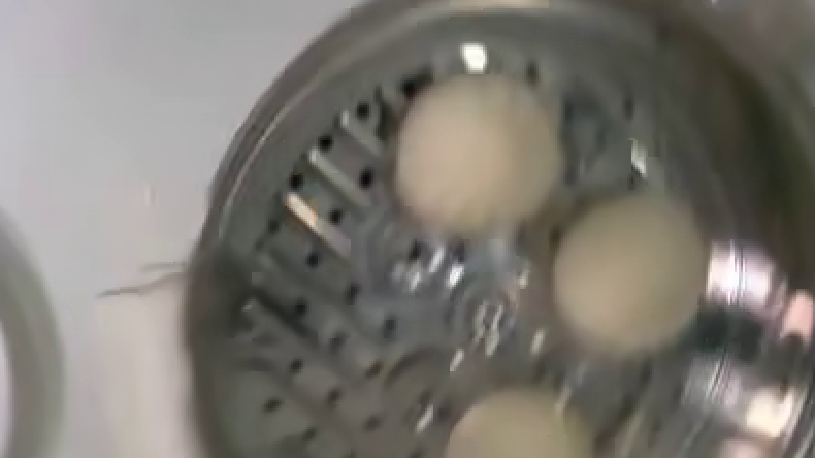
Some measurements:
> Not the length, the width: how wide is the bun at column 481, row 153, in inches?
3.0 in
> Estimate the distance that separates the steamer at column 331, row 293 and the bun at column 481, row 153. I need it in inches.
3.9 in
